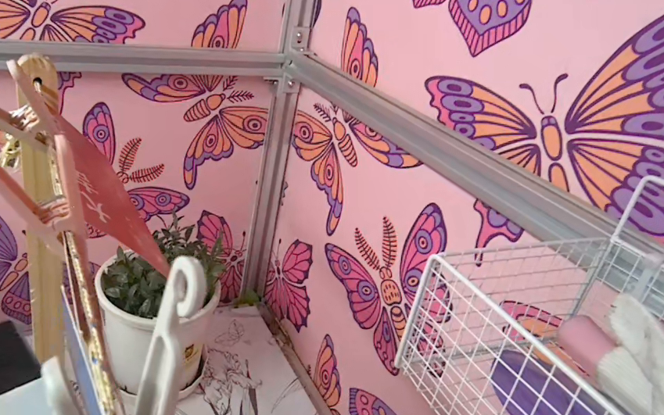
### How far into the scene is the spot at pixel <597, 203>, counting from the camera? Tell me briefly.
Roughly 46.4 centimetres from the viewpoint.

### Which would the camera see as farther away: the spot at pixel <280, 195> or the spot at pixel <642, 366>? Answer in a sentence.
I'd go with the spot at pixel <280, 195>.

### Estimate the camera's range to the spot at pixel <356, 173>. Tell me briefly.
Maybe 71.4 centimetres.

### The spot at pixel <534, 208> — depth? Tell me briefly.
Roughly 45.6 centimetres.

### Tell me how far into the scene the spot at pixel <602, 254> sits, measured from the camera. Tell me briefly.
40.8 centimetres, roughly.

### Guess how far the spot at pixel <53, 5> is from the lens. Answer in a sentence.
It's 62.1 centimetres away.

